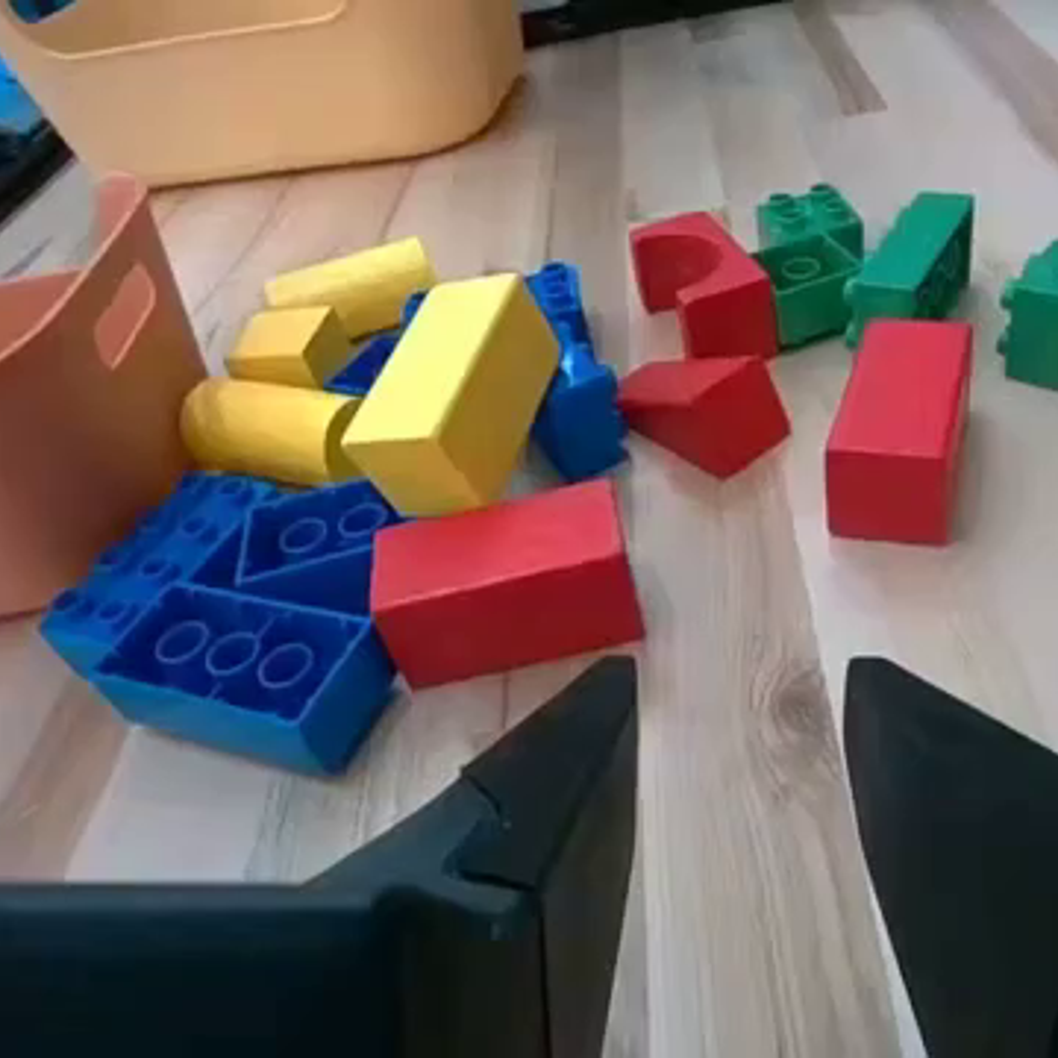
the blue block at pixel (245,674) depth value - 22.1 centimetres.
the yellow block at pixel (448,409) span across - 3.9 centimetres.
breadth of the red block at pixel (506,592) - 4.0 centimetres.
the red block at pixel (506,592) measured length - 5.9 centimetres.
the yellow block at pixel (448,409) long side - 6.9 centimetres.
deeper of the small green block at pixel (812,265) and the yellow block at pixel (448,409) - The small green block.
